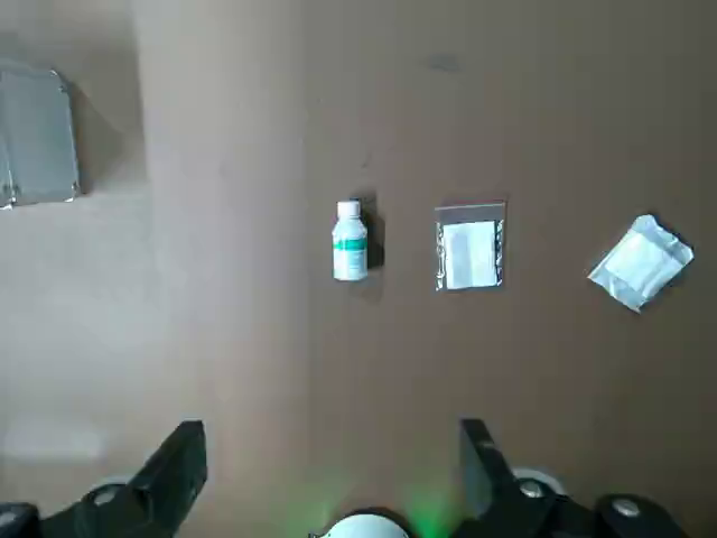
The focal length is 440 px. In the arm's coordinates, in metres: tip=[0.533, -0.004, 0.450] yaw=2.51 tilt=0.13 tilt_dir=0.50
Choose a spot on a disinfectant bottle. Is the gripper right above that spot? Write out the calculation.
Disinfectant bottle: at (350, 232)
Spot straight below the gripper: (373, 233)
Offset right in the image ≈ -0.027 m
Offset up in the image ≈ 0.009 m
Image right, in the arm's axes = (cos(yaw), sin(yaw)) = (cos(2.51), sin(2.51)) = (-0.807, 0.590)
Image up, in the arm's axes = (-sin(yaw), cos(yaw)) = (-0.590, -0.807)
Move = offset right * image right + offset up * image up = -0.027 * (-0.807, 0.590) + 0.009 * (-0.590, -0.807) = (0.016, -0.023) m
New position = tip + move = (0.533, -0.004) + (0.016, -0.023) = (0.549, -0.027) m
Distance to move = sqrt(0.016^2 + (-0.023)^2) = 0.028 m
Lined up (within 0.02 m)? 0.028 >= 0.02, so no
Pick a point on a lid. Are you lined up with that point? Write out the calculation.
Lid: at (350, 207)
Spot straight below the gripper: (373, 233)
Offset right in the image ≈ -0.028 m
Offset up in the image ≈ 0.038 m
Image right, in the arm's axes = (cos(yaw), sin(yaw)) = (cos(2.51), sin(2.51)) = (-0.807, 0.590)
Image up, in the arm's axes = (-sin(yaw), cos(yaw)) = (-0.590, -0.807)
Move = offset right * image right + offset up * image up = -0.028 * (-0.807, 0.590) + 0.038 * (-0.590, -0.807) = (0.000, -0.047) m
New position = tip + move = (0.533, -0.004) + (0.000, -0.047) = (0.533, -0.051) m
Distance to move = sqrt(0.000^2 + (-0.047)^2) = 0.047 m
Lined up (within 0.02 m)? 0.047 >= 0.02, so no
